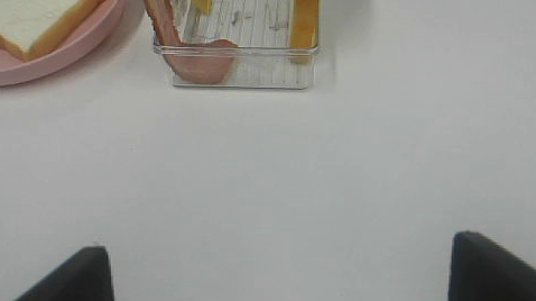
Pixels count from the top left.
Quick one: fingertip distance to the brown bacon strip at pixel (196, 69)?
0.355m
